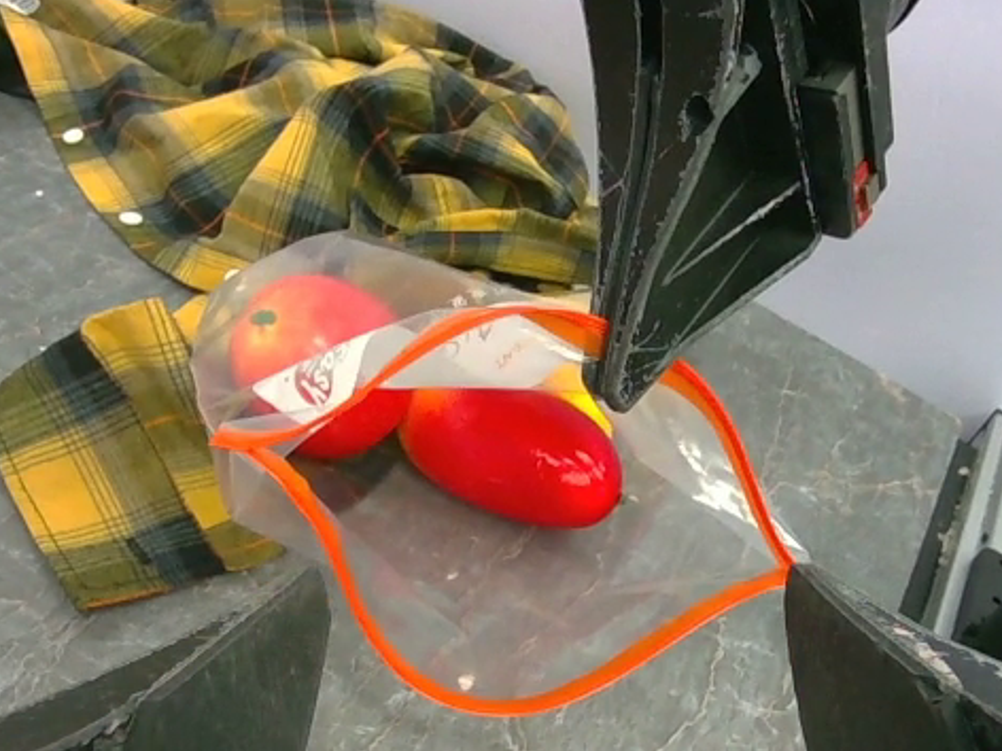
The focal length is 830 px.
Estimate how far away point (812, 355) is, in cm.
65.0
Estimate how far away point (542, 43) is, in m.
0.718
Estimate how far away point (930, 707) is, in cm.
9.0
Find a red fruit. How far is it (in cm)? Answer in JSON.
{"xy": [523, 457], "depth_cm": 38.0}
